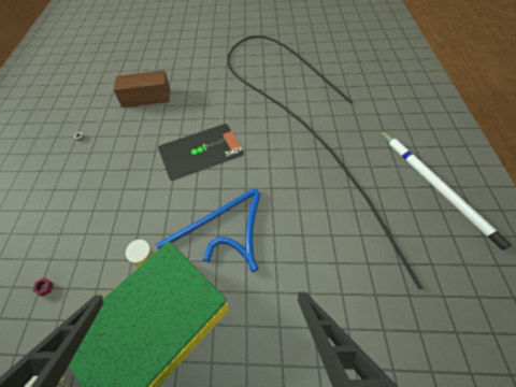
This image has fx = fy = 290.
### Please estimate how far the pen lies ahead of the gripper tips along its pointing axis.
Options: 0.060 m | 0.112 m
0.112 m

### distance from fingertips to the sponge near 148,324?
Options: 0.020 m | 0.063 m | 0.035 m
0.063 m

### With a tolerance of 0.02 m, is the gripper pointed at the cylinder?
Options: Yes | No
No

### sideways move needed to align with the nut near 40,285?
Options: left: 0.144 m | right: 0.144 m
left: 0.144 m

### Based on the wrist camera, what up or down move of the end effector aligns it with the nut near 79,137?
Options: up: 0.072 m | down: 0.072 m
up: 0.072 m

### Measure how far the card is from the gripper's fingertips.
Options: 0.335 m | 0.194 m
0.194 m

